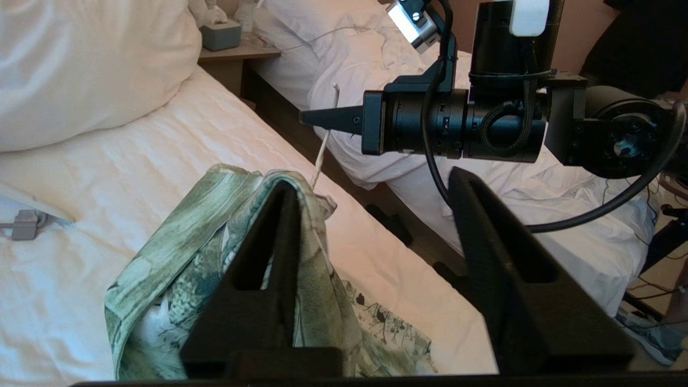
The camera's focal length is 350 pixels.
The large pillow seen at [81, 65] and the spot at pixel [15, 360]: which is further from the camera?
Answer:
The large pillow seen at [81, 65], by depth.
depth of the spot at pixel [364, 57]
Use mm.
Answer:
Looks like 1288 mm.
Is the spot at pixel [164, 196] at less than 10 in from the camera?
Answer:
No.
